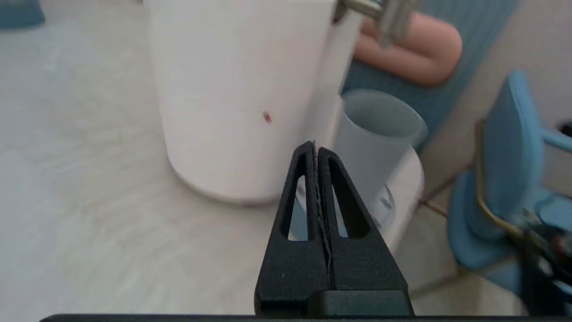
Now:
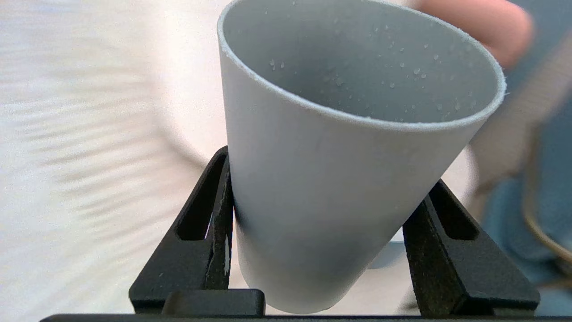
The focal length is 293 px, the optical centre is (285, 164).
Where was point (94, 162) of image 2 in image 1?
[124, 196]
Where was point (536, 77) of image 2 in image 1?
[476, 81]
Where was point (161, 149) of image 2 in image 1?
[175, 180]
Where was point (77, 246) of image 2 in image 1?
[126, 261]
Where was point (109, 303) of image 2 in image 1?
[159, 299]
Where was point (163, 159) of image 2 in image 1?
[178, 188]
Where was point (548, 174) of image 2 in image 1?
[491, 163]
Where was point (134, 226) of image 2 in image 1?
[166, 242]
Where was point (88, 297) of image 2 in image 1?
[143, 297]
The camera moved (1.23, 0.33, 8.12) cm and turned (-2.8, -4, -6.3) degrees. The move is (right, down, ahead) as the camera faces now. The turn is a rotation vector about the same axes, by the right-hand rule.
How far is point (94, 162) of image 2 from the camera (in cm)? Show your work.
In image 1: (124, 196)
Lens distortion: small
With the camera's turn undone = (124, 196) rotated by (2.8, 4, 6.3) degrees = (148, 165)
Disparity in x = 148 - 94 = 54 px
Pixels from centre = 148 - 285 = -137 px
Depth = (focal length × move right - pixels from centre × move ahead) / disparity = (293 × 1.23 - (-137) × 8.12) / 54 = (360.39 - (-1112.44)) / 54 = 1472.83 / 54 = 27.3 cm
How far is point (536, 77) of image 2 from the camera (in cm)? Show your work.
In image 1: (476, 81)
Lens distortion: small
With the camera's turn undone = (476, 81) rotated by (2.8, 4, 6.3) degrees = (519, 85)
Disparity in x = 519 - 536 = -17 px
Pixels from centre = 519 - 285 = 234 px
Depth = (focal length × move right - pixels from centre × move ahead) / disparity = (293 × 1.23 - 234 × 8.12) / (-17) = (360.39 - 1900.08) / (-17) = -1539.69 / (-17) = 90.6 cm
